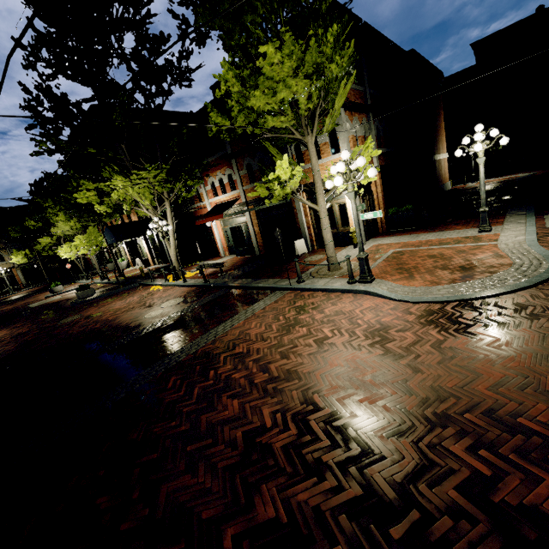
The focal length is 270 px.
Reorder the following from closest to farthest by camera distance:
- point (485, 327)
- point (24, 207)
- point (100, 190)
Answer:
1. point (485, 327)
2. point (100, 190)
3. point (24, 207)

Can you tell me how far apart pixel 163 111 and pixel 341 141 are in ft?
73.4

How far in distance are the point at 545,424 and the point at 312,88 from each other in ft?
27.2

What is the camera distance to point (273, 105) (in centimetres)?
795

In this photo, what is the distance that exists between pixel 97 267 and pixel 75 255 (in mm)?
2063

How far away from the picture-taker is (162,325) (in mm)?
9219

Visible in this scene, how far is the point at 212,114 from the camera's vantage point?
7.59 metres

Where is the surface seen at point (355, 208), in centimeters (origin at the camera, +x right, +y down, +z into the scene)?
(222, -182, 752)

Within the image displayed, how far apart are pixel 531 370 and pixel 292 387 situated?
3.35m

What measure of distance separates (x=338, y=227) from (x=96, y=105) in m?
23.0

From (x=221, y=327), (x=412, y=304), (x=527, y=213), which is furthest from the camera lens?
(x=527, y=213)

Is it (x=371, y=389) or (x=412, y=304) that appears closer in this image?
(x=371, y=389)

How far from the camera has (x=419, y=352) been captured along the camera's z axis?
4.66 metres

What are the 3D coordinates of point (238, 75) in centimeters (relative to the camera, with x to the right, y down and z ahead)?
(-96, -524, 724)

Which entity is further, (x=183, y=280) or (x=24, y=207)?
(x=24, y=207)

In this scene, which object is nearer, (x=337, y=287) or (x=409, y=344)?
(x=409, y=344)

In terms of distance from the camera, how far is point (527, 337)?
4383mm

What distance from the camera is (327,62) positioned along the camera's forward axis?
22.9ft

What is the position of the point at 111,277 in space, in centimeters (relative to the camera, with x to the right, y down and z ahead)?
(-1544, 28, 2594)

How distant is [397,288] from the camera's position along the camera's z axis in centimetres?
727

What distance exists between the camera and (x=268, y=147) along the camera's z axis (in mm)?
9258

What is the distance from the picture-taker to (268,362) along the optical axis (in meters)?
5.46

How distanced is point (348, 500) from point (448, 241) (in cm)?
998
